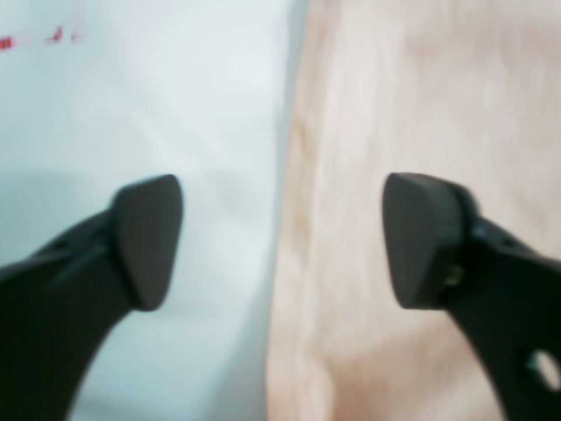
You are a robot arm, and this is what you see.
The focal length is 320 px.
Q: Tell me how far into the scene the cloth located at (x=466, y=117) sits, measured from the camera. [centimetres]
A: 19.3 centimetres
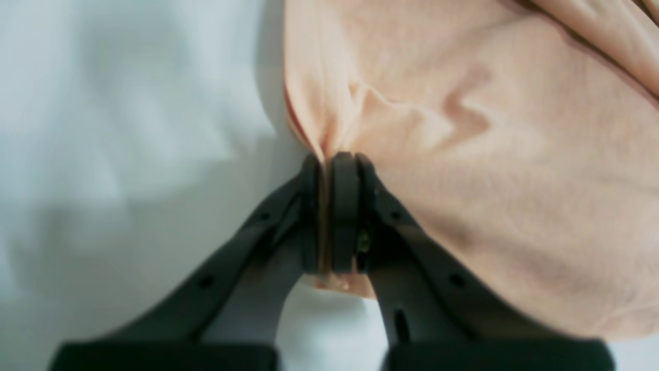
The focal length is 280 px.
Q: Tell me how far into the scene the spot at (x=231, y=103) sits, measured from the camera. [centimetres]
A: 13.3 centimetres
